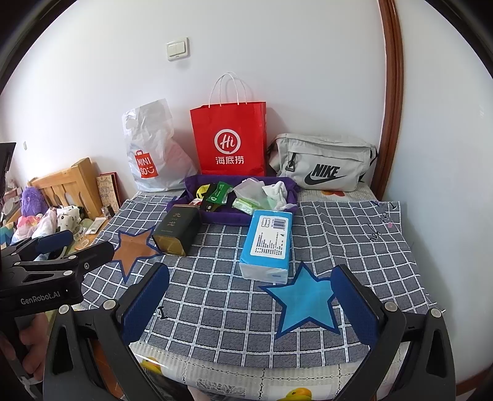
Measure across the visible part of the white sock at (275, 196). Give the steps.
Physical size ≈ 6.1 cm
Edge pixels: (268, 200), (287, 192)
Size in pixels = √((287 − 268)² + (200 − 192)²) = 21 px
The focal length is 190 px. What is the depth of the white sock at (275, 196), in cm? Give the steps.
Depth = focal length × physical size / size in pixels = 190 × 6.1 / 21 = 55.2 cm
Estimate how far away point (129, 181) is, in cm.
84.7
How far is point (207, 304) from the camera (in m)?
0.316
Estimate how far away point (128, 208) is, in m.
0.567
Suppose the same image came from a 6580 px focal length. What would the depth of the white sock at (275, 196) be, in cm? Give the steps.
Depth = focal length × physical size / size in pixels = 6580 × 6.1 / 21 = 1911.3 cm
